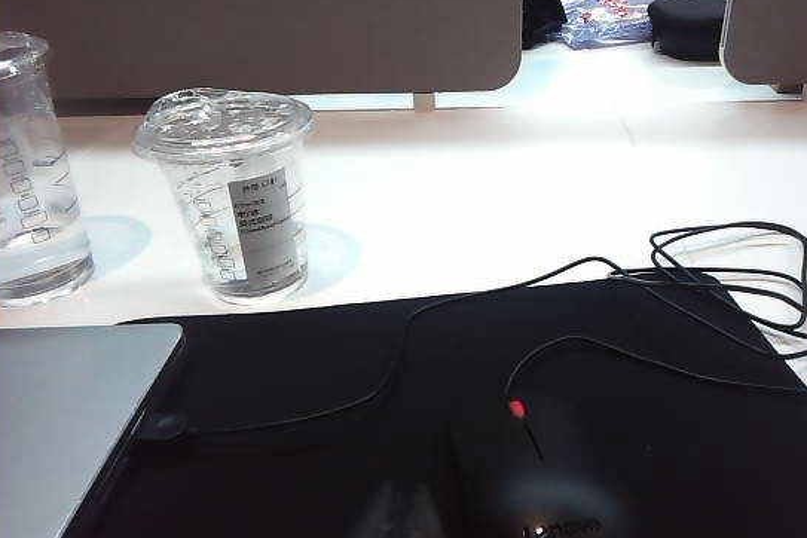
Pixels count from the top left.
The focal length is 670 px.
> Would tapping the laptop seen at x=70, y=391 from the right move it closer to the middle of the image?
No
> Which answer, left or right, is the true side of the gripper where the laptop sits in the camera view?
Left
